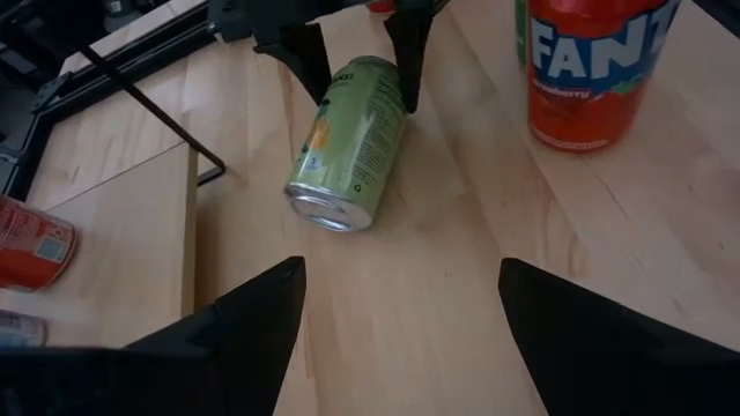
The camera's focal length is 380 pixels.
Which arrow key, right or left, moves a cursor on this image from the red can at 37,236 toward the green can at 342,165?
right
If the gripper always grabs whichever remaining object is closest to the camera, would it grab the red can at 37,236 earlier than the orange Fanta can at 597,38?
no
If a lamp at the camera lit two equally pale objects, which would get less light, the orange Fanta can at 597,38 or the red can at 37,236?
the red can
If you flipped this picture across its horizontal axis, on which side of the orange Fanta can at 597,38 would the green can at 342,165 be: right or left?
left
When handing tools across in bottom-to-top image order, which of the red can at 37,236 or the green can at 342,165 passes over last?
the green can
If the orange Fanta can at 597,38 drifted to the left in the image and the red can at 37,236 didn't move, would the two get closer horizontally?
yes
